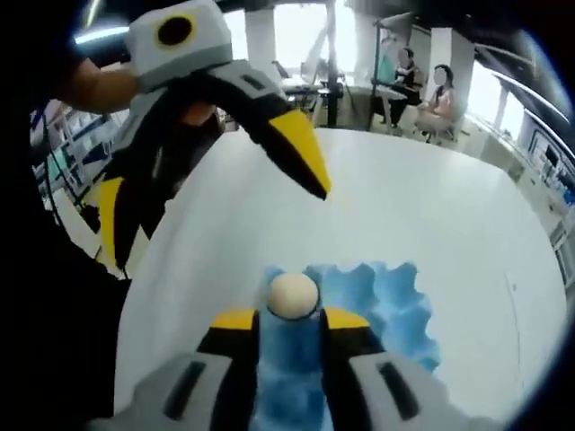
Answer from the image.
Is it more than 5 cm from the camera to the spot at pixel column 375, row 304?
Yes.
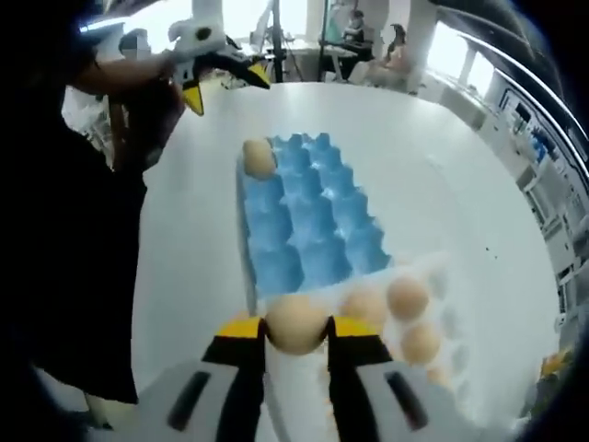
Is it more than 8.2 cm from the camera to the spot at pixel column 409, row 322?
Yes.
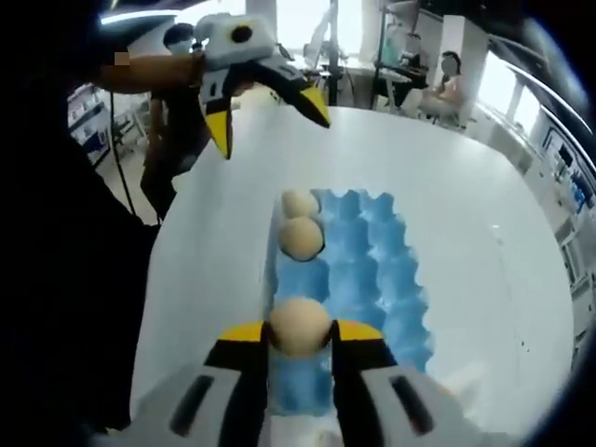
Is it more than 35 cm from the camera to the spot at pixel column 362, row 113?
Yes.
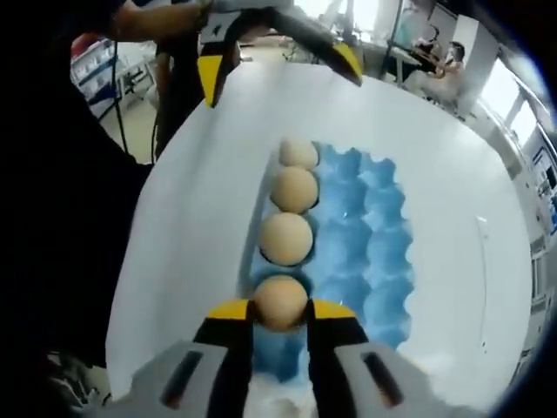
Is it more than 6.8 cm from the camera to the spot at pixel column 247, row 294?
Yes.
